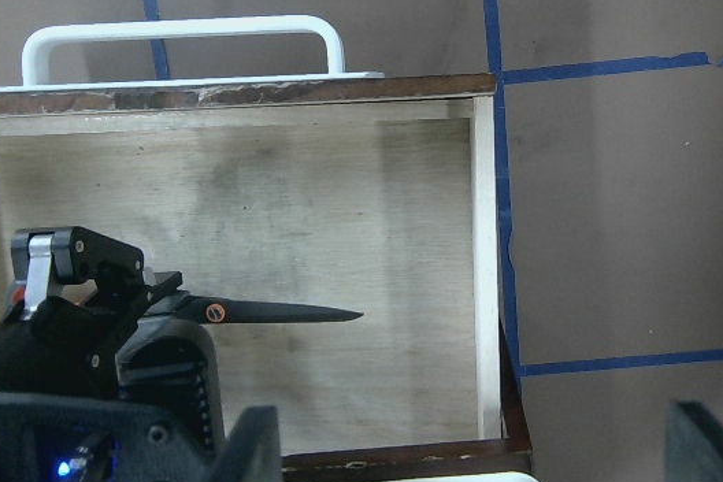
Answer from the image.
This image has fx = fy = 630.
What translation, sideways and vertical only, points the jaws at the white handle?
Roughly 20.6 cm to the left and 11.8 cm up.
gripper pushed 10 cm where it points... still short of the white handle?
Yes.
